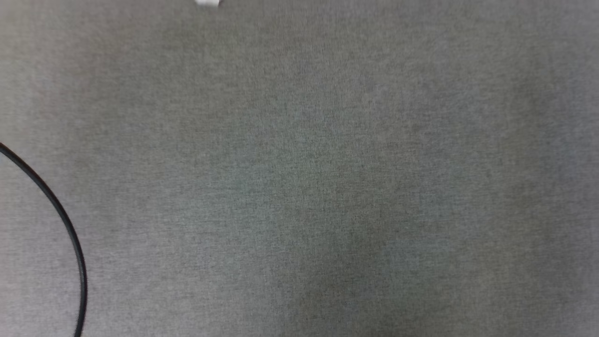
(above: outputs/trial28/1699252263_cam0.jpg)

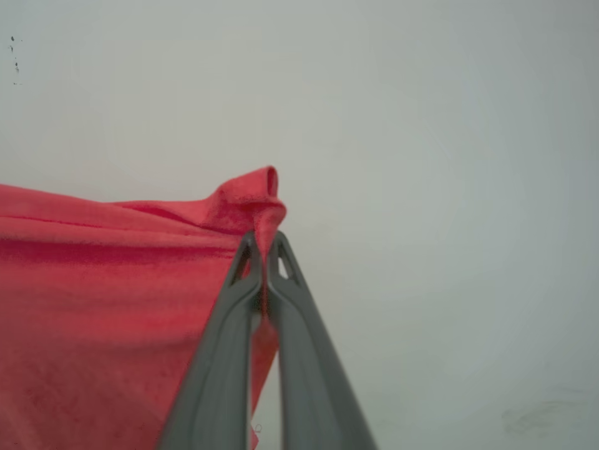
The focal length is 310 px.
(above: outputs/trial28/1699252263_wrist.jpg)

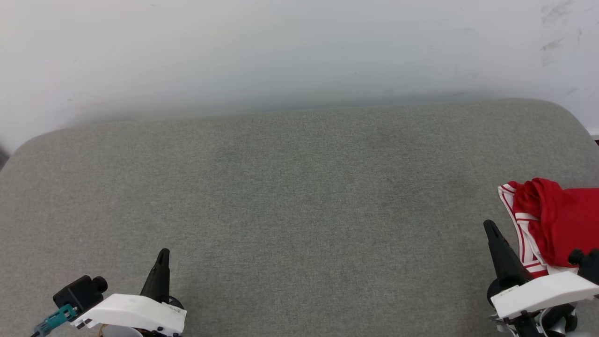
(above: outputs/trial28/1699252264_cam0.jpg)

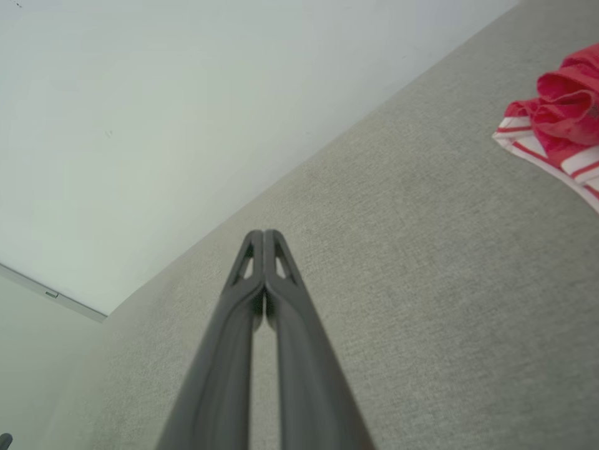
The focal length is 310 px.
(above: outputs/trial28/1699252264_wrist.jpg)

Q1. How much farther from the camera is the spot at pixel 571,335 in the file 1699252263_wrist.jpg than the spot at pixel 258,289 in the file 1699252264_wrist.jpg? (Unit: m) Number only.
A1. 0.332

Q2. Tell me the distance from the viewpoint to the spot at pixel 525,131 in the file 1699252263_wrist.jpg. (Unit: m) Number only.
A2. 0.375

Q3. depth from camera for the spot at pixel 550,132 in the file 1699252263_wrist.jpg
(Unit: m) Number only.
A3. 0.379

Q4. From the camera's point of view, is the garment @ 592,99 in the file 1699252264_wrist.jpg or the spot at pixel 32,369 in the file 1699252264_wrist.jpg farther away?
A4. spot at pixel 32,369 in the file 1699252264_wrist.jpg

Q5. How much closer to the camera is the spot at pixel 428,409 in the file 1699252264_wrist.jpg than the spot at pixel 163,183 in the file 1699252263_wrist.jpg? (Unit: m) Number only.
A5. 0.171

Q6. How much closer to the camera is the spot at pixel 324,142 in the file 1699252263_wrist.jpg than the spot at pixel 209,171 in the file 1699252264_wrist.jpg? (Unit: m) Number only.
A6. 0.319

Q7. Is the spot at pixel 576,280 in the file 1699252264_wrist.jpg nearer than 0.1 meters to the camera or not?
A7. no

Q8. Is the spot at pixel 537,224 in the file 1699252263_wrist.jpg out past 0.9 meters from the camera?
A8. no

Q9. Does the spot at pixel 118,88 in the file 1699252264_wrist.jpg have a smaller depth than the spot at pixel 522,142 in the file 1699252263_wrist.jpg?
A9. no

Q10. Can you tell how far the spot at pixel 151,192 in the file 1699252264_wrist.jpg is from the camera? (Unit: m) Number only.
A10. 0.700

